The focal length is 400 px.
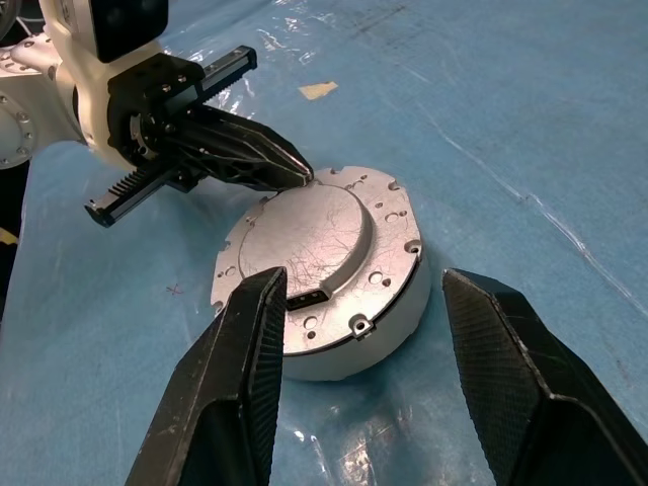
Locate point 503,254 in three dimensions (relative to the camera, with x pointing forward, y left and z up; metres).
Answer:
(0.174, -0.080, -0.004)

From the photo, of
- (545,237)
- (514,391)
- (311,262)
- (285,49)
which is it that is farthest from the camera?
(285,49)

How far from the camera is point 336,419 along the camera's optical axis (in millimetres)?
154

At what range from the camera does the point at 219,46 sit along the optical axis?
1.465 ft

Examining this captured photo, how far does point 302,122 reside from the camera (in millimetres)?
292

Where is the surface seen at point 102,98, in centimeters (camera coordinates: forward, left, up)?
(18.4, 10.2, 6.9)

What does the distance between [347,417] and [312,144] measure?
18.0 cm

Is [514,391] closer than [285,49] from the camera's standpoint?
Yes

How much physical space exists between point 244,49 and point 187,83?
1.80 inches

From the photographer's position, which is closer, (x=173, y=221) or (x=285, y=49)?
(x=173, y=221)

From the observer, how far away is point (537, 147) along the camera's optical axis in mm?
206

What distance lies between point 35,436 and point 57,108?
6.92 inches

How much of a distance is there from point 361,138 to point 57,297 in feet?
0.741

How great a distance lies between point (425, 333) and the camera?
163 mm

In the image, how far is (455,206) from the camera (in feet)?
0.653

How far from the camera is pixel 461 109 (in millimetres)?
243

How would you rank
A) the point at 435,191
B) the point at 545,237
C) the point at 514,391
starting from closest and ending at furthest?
the point at 514,391 → the point at 545,237 → the point at 435,191

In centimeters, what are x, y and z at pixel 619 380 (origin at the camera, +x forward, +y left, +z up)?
(13.3, -10.0, -4.5)

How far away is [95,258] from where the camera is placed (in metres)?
0.272

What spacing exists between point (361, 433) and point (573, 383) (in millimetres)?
102

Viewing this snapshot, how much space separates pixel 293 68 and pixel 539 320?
1.093 ft

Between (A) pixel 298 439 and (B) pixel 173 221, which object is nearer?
(A) pixel 298 439

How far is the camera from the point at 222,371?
0.210 ft
